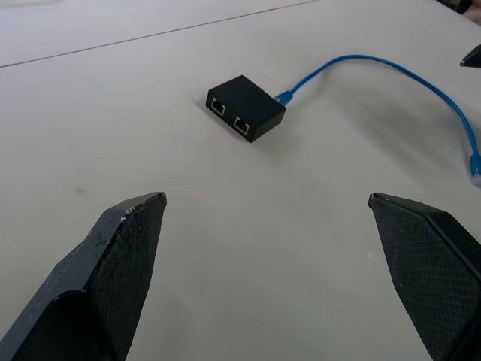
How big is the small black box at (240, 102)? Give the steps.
True span ~ 5.4 cm
Endpoints: (219, 85), (272, 128)
Apparent span = sqrt((272 - 219)**2 + (128 - 85)**2) = 68 px
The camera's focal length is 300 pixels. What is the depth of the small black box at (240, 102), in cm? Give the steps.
Depth = focal length * true span / apparent span = 300 * 5.4 / 68 = 23.8 cm
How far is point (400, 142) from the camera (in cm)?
27.7
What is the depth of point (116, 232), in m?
0.067
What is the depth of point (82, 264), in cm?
5.9
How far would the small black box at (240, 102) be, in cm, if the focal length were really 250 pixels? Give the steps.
Depth = focal length * true span / apparent span = 250 * 5.4 / 68 = 19.9 cm
